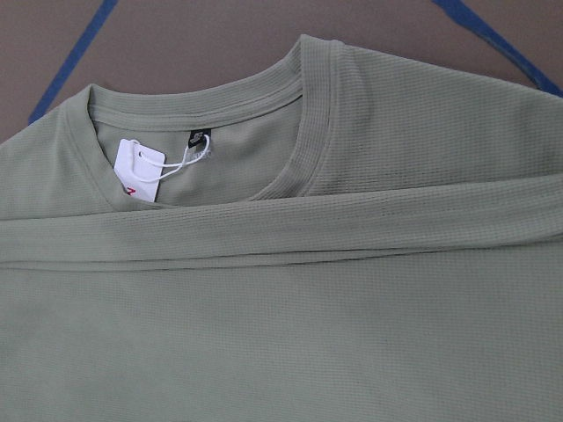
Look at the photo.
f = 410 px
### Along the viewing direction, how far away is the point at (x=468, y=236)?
24 cm

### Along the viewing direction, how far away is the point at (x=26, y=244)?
33 cm

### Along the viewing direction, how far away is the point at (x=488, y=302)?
24 cm

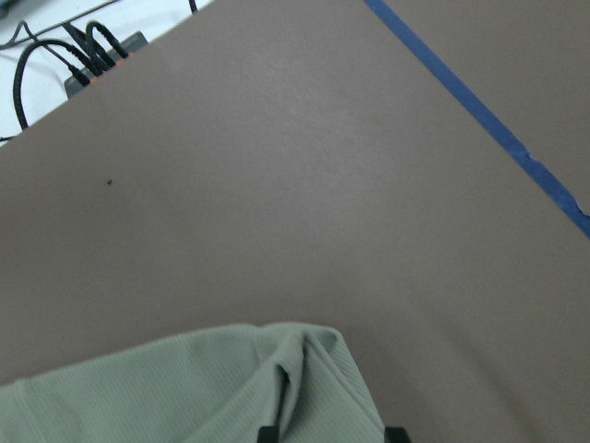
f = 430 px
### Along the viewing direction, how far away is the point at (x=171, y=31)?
31 cm

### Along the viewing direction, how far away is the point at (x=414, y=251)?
24 cm

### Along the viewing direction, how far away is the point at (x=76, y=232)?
28 cm

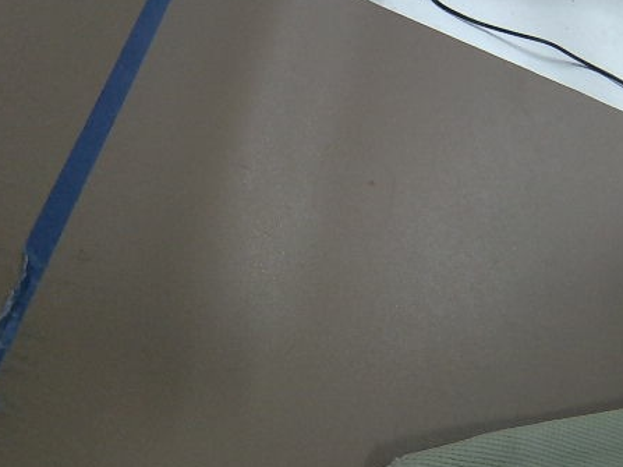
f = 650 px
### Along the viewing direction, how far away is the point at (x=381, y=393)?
26 cm

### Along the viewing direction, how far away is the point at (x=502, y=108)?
36 cm

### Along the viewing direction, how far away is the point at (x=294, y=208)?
29 cm

